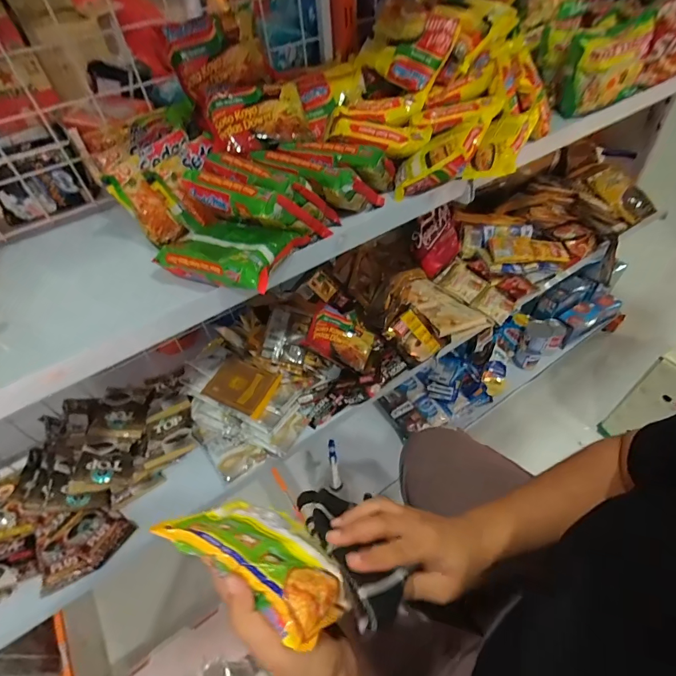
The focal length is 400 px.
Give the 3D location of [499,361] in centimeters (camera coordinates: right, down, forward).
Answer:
(50.2, 7.3, 122.7)

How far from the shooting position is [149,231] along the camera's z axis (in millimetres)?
471

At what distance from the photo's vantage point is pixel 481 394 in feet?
3.86

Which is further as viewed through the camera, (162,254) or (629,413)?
(629,413)

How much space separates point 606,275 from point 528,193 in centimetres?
29.1

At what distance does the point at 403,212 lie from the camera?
19.93 inches

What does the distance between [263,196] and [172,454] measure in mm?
490

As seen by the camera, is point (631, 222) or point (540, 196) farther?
point (631, 222)

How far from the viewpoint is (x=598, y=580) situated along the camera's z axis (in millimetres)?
398

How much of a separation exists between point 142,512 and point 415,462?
47.1 centimetres

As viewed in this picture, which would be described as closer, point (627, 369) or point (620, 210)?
point (620, 210)

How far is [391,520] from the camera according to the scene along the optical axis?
349mm

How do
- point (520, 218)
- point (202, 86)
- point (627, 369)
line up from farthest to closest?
point (627, 369) → point (520, 218) → point (202, 86)

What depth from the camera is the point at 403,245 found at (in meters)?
0.92

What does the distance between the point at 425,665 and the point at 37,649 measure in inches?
29.06

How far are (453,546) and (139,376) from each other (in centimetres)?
67.9

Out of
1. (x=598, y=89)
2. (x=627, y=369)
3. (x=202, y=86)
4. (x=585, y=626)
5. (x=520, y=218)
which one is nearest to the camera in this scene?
(x=585, y=626)

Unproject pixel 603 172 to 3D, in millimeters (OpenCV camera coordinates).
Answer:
(743, -465, 1108)

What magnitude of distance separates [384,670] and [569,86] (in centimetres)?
87.4

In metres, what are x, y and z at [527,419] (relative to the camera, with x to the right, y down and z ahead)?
(0.591, 0.254, 1.236)

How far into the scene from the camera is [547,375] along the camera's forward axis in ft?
4.54

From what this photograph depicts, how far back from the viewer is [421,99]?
54.1cm

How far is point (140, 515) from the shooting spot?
0.67 meters
